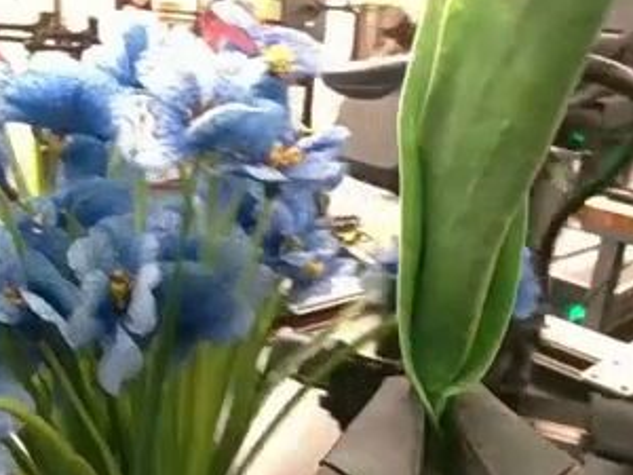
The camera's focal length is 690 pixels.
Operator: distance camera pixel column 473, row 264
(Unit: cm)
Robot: 8.7 centimeters
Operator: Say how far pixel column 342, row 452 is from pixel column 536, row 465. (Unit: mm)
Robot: 22 millimeters
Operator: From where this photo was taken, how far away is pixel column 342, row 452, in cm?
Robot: 7.6 centimeters
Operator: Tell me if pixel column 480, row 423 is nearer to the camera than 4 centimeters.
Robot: No
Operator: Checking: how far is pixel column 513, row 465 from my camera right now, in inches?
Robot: 2.8 inches
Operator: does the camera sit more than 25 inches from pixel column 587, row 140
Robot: No
